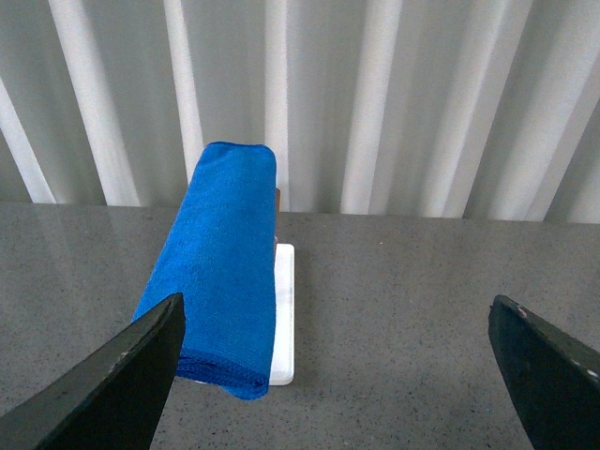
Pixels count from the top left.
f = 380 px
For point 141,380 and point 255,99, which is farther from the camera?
Point 255,99.
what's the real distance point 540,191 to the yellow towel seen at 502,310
The camera can't see the yellow towel from here.
